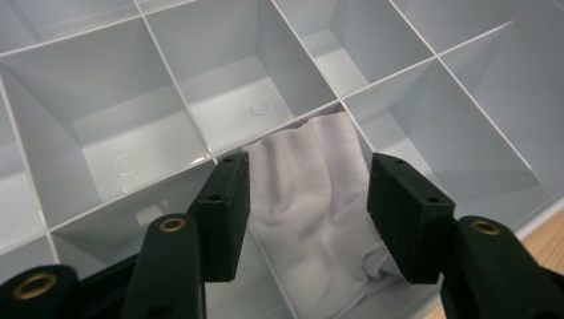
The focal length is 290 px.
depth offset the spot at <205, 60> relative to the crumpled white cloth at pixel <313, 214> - 7.8 centimeters
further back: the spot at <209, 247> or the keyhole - can't see any keyhole
